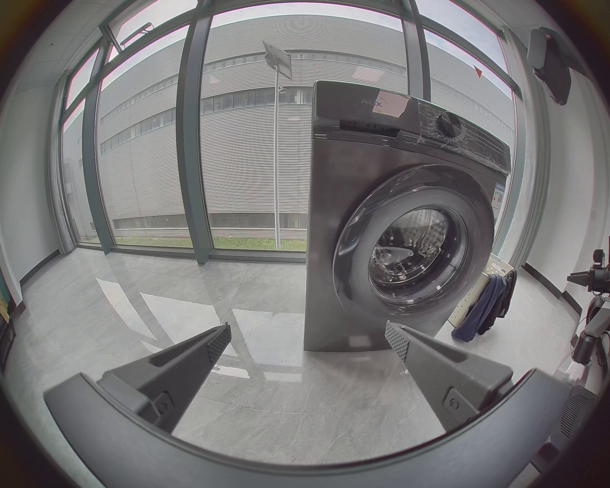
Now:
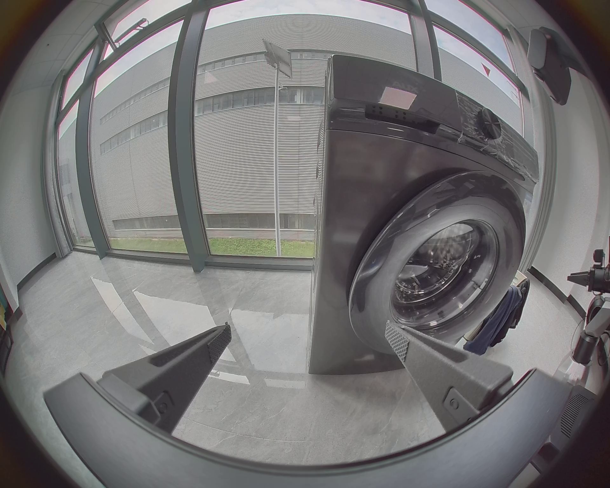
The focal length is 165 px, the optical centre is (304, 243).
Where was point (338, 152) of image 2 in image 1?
[321, 157]
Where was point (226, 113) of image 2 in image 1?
[227, 113]
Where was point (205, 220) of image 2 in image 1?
[209, 217]
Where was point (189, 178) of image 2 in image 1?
[195, 176]
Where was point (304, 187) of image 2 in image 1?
[303, 186]
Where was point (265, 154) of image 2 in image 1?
[265, 153]
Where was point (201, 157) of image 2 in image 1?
[204, 156]
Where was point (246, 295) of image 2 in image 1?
[247, 284]
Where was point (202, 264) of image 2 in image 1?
[206, 257]
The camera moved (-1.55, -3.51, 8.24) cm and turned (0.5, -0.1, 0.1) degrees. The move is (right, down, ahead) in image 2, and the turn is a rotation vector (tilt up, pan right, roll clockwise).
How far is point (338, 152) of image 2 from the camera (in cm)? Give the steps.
Match in image 1: (321, 157)
Lens distortion: too large to triangulate
Depth by eye ≈ 20.9 cm
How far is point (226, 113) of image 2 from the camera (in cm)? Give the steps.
Match in image 1: (227, 113)
Lens distortion: too large to triangulate
Depth by eye ≈ 76.3 cm
